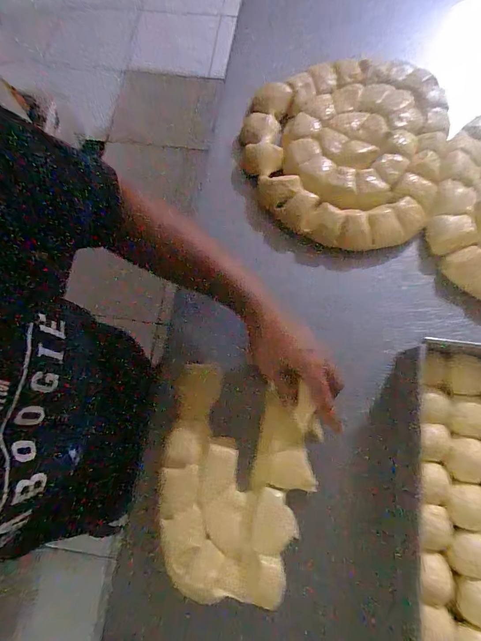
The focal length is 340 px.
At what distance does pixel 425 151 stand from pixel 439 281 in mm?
168

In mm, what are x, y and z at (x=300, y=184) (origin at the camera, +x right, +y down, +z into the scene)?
(75, -171, 424)

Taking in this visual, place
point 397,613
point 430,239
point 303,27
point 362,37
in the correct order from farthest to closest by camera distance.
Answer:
1. point 362,37
2. point 303,27
3. point 430,239
4. point 397,613

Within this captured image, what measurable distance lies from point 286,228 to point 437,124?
0.799 ft

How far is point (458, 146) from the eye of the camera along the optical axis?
1.430 feet

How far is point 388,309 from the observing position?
41.4 cm

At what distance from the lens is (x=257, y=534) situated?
1.126 ft

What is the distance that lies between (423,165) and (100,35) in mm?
415

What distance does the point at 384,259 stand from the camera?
1.403 ft

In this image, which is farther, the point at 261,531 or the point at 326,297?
the point at 326,297

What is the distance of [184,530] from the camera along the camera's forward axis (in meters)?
0.344

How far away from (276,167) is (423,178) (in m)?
0.186

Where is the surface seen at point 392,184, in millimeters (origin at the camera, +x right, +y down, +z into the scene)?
(193, -172, 429)

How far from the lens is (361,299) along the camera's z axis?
418 millimetres

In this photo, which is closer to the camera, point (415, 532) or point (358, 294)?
point (415, 532)

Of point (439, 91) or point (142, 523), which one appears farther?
point (439, 91)

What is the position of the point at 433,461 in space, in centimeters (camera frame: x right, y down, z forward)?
(19.8, 14.5, 34.8)

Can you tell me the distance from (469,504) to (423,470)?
0.176 feet

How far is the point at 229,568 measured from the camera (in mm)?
335

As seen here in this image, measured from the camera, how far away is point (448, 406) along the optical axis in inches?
14.14

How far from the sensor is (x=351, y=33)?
30.58 inches

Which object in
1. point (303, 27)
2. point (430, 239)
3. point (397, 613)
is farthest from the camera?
point (303, 27)

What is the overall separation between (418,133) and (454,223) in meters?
0.132
